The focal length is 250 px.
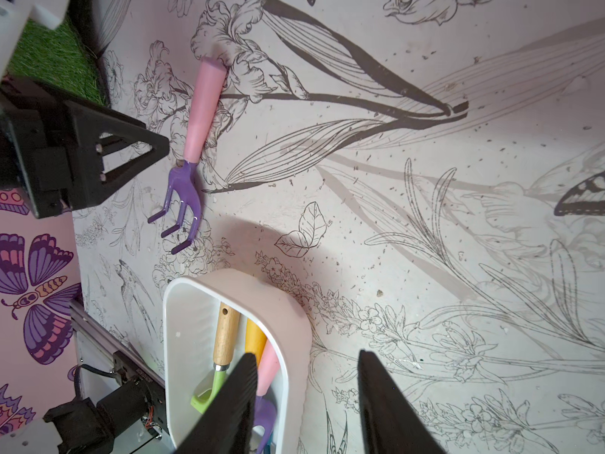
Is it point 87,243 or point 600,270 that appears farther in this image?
point 87,243

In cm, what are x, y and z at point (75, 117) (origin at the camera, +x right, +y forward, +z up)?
(-14.3, 16.2, 6.5)

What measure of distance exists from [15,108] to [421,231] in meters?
0.265

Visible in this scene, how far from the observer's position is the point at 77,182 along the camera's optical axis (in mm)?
175

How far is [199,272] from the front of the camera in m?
0.348

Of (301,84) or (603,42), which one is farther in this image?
(301,84)

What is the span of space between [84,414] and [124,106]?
0.439m

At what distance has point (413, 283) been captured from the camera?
204 mm

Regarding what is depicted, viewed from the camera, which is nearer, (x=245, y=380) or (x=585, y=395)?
(x=245, y=380)

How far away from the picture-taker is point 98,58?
37.7cm

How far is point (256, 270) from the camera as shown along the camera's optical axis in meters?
0.292

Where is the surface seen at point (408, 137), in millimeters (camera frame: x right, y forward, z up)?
(79, 186, 62)

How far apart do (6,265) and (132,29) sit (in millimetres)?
520

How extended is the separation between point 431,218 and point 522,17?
0.397 feet

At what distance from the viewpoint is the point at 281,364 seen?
202 millimetres

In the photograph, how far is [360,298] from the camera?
23.1 cm

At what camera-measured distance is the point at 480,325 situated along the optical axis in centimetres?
18.5

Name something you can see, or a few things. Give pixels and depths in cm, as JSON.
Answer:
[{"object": "box wall", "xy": [292, 333], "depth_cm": 22.3}]
